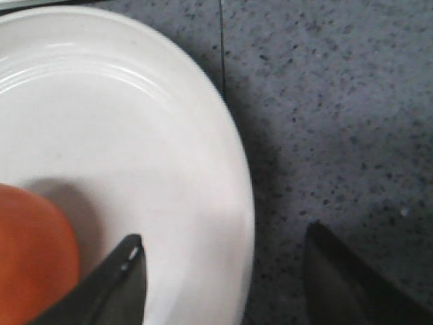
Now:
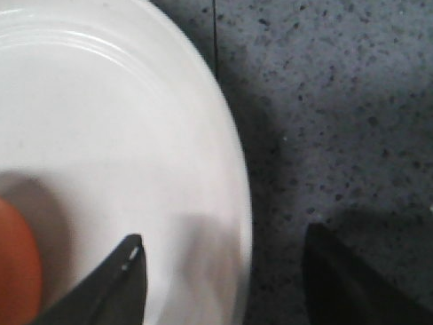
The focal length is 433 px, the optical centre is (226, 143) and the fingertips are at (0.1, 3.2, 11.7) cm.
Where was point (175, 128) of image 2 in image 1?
[190, 142]
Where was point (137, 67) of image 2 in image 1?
[159, 92]
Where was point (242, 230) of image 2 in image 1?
[247, 224]
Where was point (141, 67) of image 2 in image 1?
[162, 92]
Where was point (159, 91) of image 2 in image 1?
[177, 111]
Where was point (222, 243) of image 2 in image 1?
[229, 238]
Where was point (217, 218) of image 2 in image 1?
[226, 217]
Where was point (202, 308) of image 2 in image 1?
[212, 293]
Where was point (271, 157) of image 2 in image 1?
[270, 168]
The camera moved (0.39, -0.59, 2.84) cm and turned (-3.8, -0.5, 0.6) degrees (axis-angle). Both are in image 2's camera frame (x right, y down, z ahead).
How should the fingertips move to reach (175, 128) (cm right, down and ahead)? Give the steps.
In image 1: (190, 142)
Lens distortion: small
With the camera's turn undone = (190, 142) rotated by (3.8, 0.5, -0.6) degrees = (194, 114)
Parallax in x = 194 - 175 = 19 px
Pixels from centre = 194 - 226 = -32 px
Depth = (focal length * move right - pixels from centre * move ahead) / parallax = (433 * 0.39 - (-32) * 2.84) / 19 = (168.87 - (-90.88)) / 19 = 259.75 / 19 = 13.7 cm
Right of the camera = (x - centre x) * depth / focal length = (175 - 226) * 13.7 / 433 = -1.6 cm
Down from the camera = (y - centre y) * depth / focal length = (128 - 143) * 13.7 / 433 = -0.5 cm
Offset = (right, down, depth) - fingertips = (-1.6, -0.5, 13.7) - (0.1, 3.2, 11.7) = (-1.7, -3.7, 2.0) cm
Between the fingers? no
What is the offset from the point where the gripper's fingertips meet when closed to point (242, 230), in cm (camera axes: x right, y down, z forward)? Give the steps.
In image 1: (247, 224)
Lens distortion: small
With the camera's turn undone = (247, 224) rotated by (3.8, 0.5, -0.6) degrees = (251, 194)
Parallax in y = 194 - 230 = -36 px
Pixels from centre = 194 - 143 = 51 px
Depth = (focal length * move down - pixels from centre * move ahead) / parallax = (433 * (-0.59) - 51 * 2.84) / (-36) = (-255.47 - 144.84) / (-36) = -400.31 / (-36) = 11.1 cm
Right of the camera = (x - centre x) * depth / focal length = (242 - 226) * 11.1 / 433 = 0.4 cm
Down from the camera = (y - centre y) * depth / focal length = (230 - 143) * 11.1 / 433 = 2.2 cm
Offset = (right, down, depth) - fingertips = (0.4, 2.2, 11.1) - (0.1, 3.2, 11.7) = (0.3, -1.0, -0.6) cm
Between the fingers? maybe
